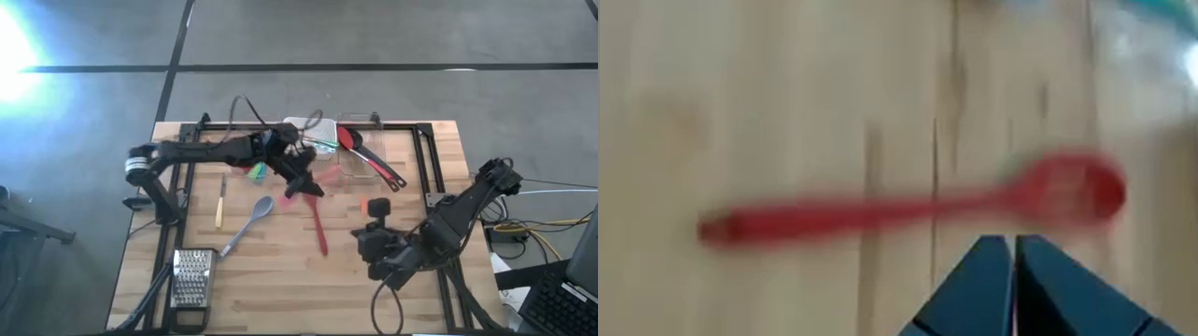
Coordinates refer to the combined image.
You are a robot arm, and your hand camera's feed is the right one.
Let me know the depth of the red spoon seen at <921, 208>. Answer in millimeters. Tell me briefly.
The red spoon seen at <921, 208> has a depth from the camera of 387 millimeters.

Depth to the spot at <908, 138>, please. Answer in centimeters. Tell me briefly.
The estimated depth of the spot at <908, 138> from the camera is 41.0 centimeters.

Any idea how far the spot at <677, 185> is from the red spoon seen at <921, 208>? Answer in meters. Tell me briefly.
From the spot at <677, 185> to the red spoon seen at <921, 208> it is 0.129 meters.

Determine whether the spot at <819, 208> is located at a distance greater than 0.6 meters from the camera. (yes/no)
No.

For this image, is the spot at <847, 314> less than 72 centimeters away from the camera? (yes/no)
Yes.

